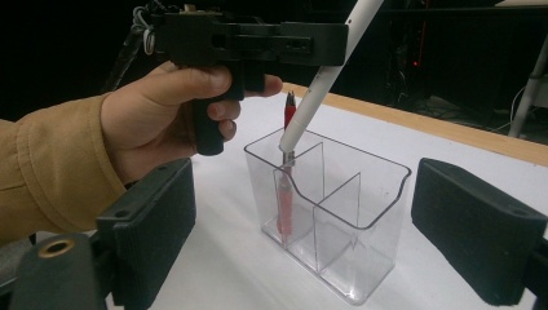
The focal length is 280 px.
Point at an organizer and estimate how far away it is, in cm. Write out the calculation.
Pixel: (330, 195)
Edge pixels: (254, 189), (397, 242)
Span in the image = sqrt((397 - 254)^2 + (242 - 189)^2) = 153 px
Actual span: about 12.9 cm
Distance from the camera = focal length * actual span / span in the image = 280 * 12.9 / 153 = 23.6 cm
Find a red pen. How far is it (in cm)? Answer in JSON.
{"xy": [284, 222], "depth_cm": 24.7}
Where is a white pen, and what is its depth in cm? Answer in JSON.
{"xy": [354, 23], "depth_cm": 16.3}
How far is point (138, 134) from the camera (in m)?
0.21
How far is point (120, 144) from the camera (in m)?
0.21
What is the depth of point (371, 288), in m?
0.22
